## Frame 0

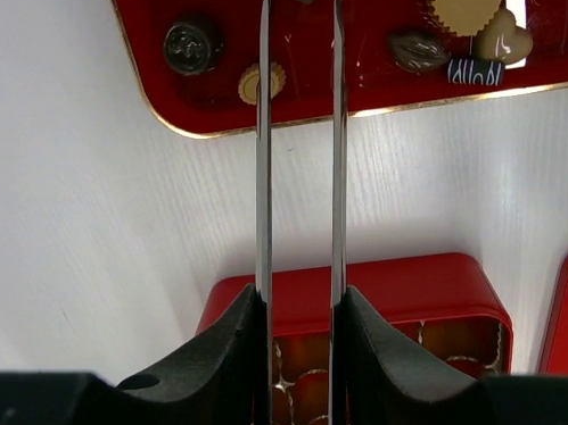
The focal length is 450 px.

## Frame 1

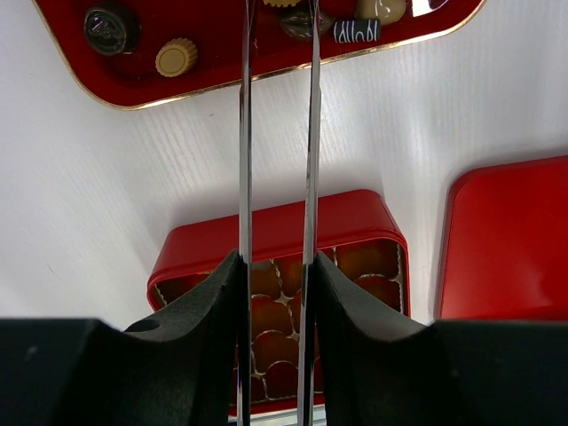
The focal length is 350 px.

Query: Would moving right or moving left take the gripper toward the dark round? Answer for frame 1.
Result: Left.
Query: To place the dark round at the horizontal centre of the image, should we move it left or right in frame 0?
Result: Right.
